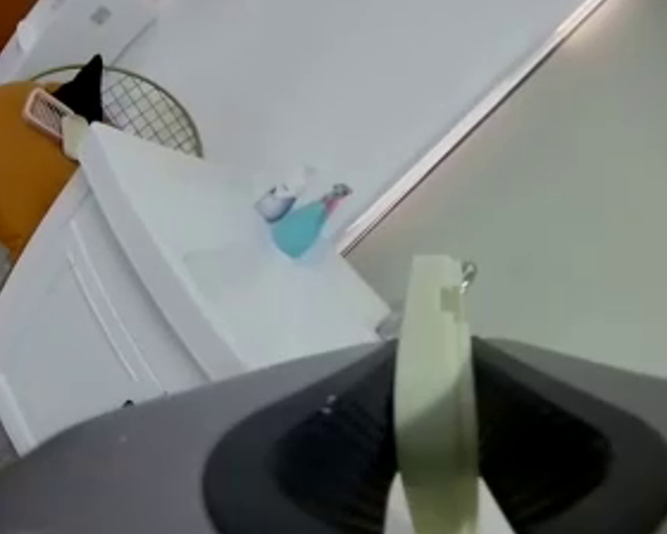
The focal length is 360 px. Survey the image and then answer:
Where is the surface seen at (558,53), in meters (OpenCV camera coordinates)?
(0.668, -0.624, 0.804)

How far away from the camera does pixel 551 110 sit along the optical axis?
32.66 inches

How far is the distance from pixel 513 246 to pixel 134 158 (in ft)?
2.883

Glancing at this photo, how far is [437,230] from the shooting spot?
95.7cm

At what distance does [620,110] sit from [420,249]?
736 millimetres

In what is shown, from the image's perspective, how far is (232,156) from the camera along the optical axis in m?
0.968

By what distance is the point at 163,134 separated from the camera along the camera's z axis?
1.018 metres

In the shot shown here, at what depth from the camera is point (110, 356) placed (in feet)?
1.630

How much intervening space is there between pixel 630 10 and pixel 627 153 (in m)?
0.528

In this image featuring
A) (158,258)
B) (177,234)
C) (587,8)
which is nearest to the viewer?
(158,258)

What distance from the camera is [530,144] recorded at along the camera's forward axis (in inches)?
33.80

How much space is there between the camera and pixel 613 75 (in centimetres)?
75.4

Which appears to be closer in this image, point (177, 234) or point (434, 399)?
point (434, 399)

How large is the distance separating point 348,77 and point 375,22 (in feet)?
0.606

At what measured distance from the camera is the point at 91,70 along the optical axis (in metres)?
0.850

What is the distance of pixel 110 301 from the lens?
1.612 ft

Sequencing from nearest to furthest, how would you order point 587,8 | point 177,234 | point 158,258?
point 158,258 < point 177,234 < point 587,8

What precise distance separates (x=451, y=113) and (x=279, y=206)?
46.4 cm

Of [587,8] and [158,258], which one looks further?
[587,8]

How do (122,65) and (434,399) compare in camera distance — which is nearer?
(434,399)

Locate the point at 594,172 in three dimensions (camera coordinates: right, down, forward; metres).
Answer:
(0.722, -0.233, 0.805)

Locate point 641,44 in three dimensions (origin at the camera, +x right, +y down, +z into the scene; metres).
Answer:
(0.957, -0.659, 0.706)

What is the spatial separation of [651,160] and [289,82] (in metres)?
1.083
